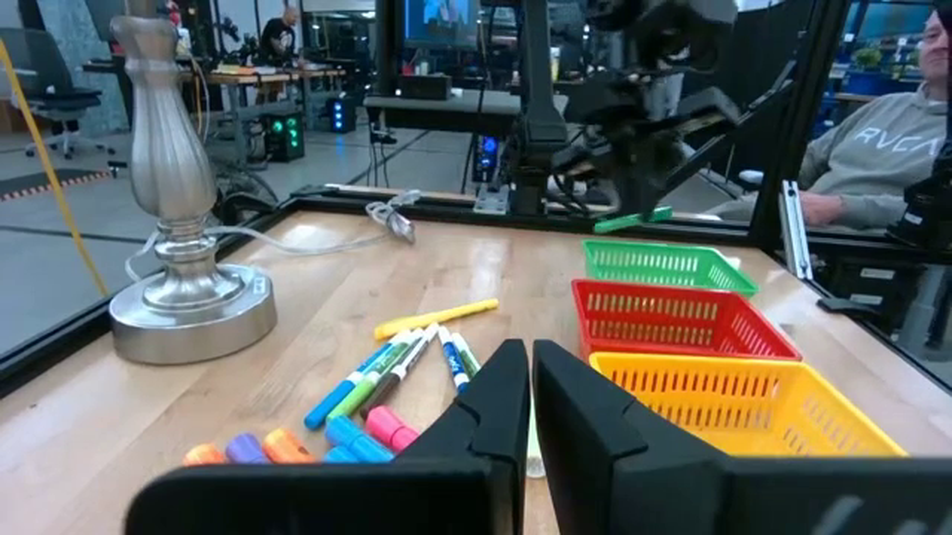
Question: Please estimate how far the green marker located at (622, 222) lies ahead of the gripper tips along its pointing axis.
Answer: 374 mm.

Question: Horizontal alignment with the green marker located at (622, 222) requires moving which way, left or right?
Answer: Right.

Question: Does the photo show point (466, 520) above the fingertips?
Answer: No.

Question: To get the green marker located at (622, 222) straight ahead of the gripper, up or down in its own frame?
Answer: Down.

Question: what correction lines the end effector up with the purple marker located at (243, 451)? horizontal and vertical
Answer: Left by 152 mm; down by 143 mm.

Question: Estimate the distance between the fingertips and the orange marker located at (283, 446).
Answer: 239 mm.

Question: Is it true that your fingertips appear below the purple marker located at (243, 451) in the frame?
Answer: No.

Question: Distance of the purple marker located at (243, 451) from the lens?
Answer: 286 mm.

